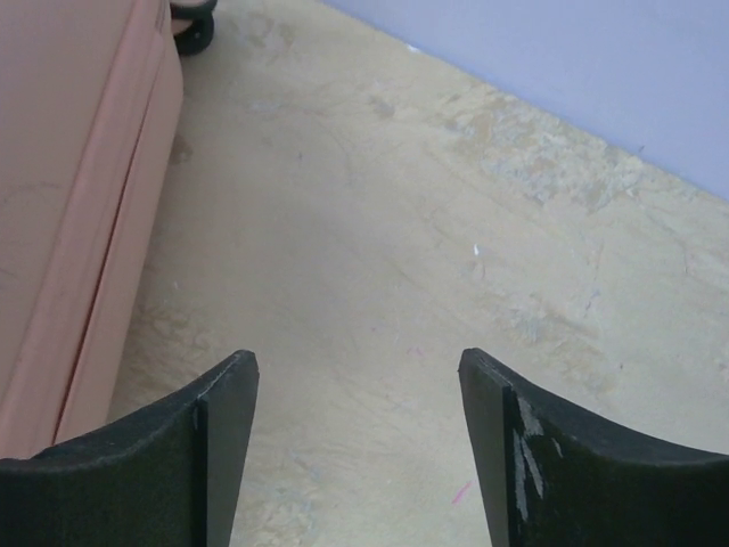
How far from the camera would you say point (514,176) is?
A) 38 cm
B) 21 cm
A
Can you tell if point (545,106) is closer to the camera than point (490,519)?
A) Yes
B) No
B
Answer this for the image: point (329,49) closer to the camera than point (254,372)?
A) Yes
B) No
B
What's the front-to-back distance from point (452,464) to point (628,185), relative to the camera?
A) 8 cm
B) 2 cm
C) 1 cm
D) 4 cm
A
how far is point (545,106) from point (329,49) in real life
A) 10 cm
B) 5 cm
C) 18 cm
C
